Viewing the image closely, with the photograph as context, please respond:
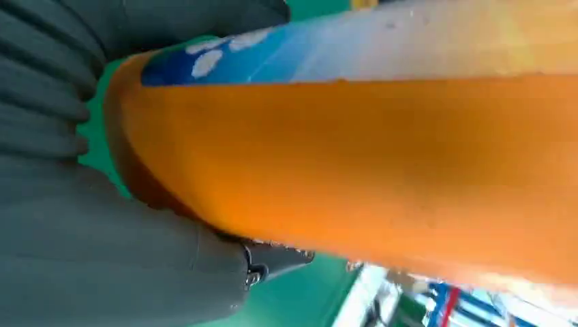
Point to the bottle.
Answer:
(382, 150)

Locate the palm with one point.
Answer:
(88,253)

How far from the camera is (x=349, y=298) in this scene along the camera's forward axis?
68.3 centimetres
